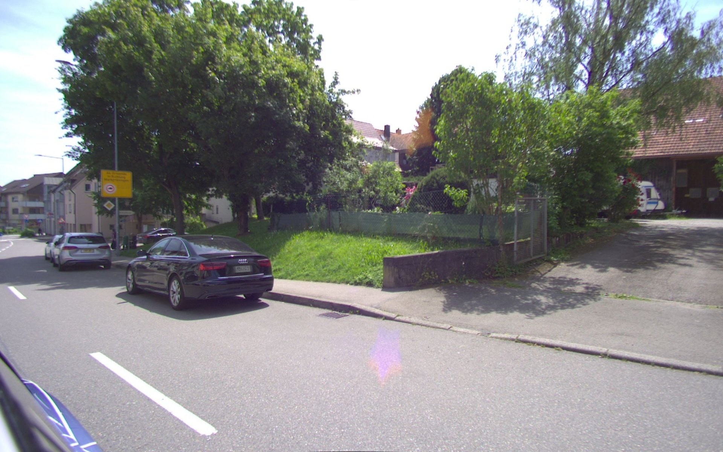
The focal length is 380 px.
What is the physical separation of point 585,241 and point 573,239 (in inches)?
28.4

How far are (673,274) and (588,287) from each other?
1940mm

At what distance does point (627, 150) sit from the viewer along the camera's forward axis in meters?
10.9

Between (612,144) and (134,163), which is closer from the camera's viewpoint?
(612,144)

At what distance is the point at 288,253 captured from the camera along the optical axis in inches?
509

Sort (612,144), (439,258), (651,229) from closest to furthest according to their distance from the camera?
(439,258) < (612,144) < (651,229)

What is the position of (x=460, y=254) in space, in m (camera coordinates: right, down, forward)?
(2.30, 0.64, 8.28)

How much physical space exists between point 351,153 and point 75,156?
62.0 ft

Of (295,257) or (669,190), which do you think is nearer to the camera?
(295,257)

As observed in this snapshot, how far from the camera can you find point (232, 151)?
19964 mm

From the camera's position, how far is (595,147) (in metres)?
11.4

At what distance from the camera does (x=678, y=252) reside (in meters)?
9.67

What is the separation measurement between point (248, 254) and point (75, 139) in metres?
24.2

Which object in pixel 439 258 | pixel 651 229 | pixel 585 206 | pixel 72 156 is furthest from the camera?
pixel 72 156

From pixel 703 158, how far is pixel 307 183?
86.0ft

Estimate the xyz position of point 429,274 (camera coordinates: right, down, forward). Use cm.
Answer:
(160, 105, 814)

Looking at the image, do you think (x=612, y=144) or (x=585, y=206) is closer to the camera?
(x=612, y=144)

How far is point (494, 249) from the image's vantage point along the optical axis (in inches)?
333

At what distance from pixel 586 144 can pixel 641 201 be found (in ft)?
27.2

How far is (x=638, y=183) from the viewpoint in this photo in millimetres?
15294

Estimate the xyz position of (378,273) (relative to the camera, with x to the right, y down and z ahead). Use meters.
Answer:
(0.54, 1.14, 9.01)

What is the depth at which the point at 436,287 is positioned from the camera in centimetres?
807

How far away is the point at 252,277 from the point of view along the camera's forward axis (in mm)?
7423
